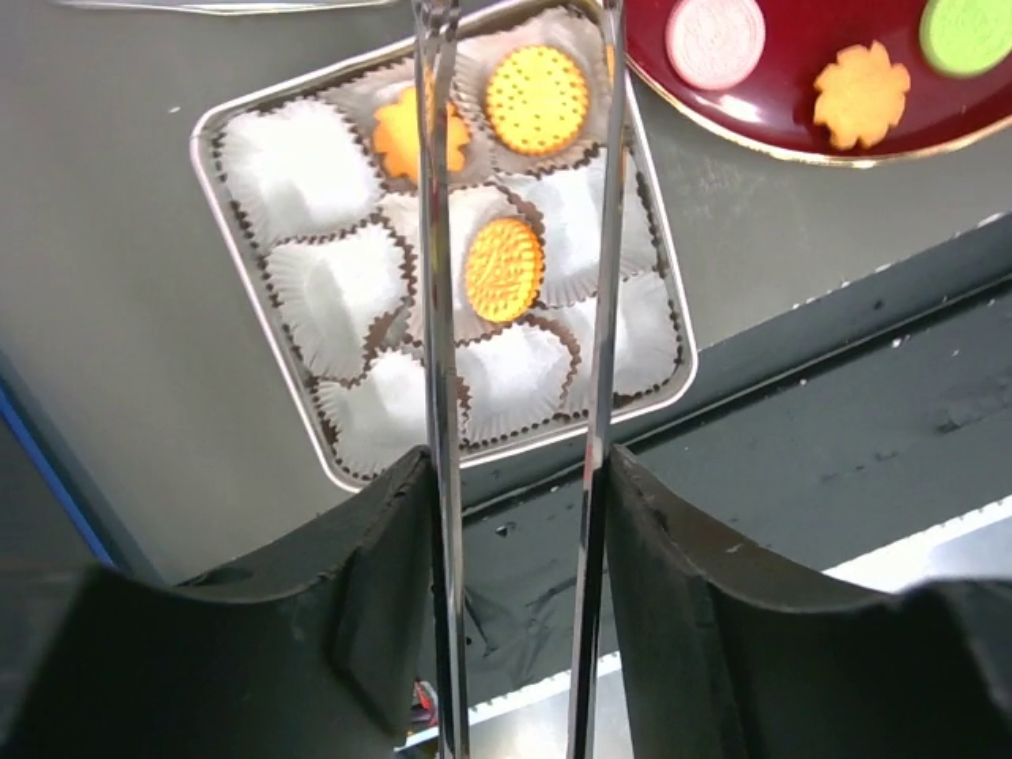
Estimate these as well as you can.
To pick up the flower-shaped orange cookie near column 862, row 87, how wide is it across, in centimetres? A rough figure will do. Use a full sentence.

The true width of the flower-shaped orange cookie near column 862, row 87 is 4 cm.

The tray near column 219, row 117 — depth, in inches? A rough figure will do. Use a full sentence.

The tray near column 219, row 117 sits 10 in from the camera.

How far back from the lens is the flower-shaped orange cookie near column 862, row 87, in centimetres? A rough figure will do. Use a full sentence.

The z-distance from the camera to the flower-shaped orange cookie near column 862, row 87 is 28 cm.

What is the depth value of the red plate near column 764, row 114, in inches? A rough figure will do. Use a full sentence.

The z-distance from the camera to the red plate near column 764, row 114 is 12 in.

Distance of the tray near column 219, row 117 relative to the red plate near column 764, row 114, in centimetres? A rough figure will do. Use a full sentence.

The vector from the red plate near column 764, row 114 to the tray near column 219, row 117 has a length of 25 cm.

